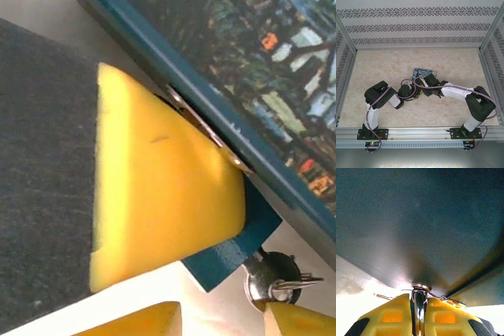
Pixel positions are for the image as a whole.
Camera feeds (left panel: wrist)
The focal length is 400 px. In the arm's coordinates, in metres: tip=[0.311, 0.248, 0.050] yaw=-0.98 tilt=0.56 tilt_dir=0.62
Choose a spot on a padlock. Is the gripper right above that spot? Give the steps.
Padlock: at (270, 280)
Where the gripper would land: (227, 288)
Gap right in the picture ≈ 0.013 m
Gap up in the picture ≈ 0.005 m
Picture right, in the arm's axes = (cos(yaw), sin(yaw)) = (cos(-0.98), sin(-0.98)) = (0.557, -0.830)
Picture up, in the arm's axes = (-sin(yaw), cos(yaw)) = (0.830, 0.557)
Move = gap right * picture right + gap up * picture up = 0.013 * (0.557, -0.830) + 0.005 * (0.830, 0.557) = (0.011, -0.008) m
Target = tip + move = (0.311, 0.248) + (0.011, -0.008) = (0.322, 0.240) m
Length of the move = sqrt(0.011^2 + (-0.008)^2) = 0.014 m
Lined up (within 0.02 m)? 0.014 < 0.02, so yes
